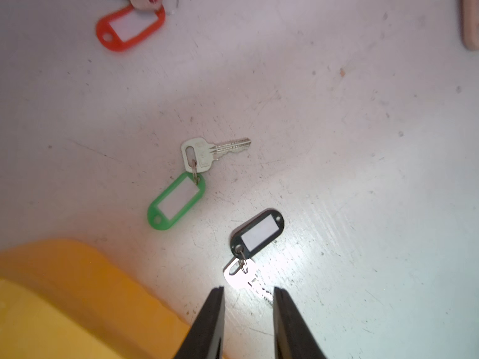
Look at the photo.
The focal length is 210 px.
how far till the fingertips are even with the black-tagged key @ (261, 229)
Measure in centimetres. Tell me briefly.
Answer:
That'd be 7.1 cm.
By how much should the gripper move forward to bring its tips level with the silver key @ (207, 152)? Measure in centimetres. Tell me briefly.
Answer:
8.7 cm in the pointing direction.
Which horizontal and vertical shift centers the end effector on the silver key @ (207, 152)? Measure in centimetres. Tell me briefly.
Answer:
Needs 2.9 cm left and 3.7 cm up to point at the silver key @ (207, 152).
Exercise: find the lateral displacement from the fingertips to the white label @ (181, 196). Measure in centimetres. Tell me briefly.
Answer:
Best guess: 4.8 cm left.
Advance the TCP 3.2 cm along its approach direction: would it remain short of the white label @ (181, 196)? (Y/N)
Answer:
Y
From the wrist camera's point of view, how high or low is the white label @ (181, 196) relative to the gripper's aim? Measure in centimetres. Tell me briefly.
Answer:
1.1 cm up relative to the gripper axis.
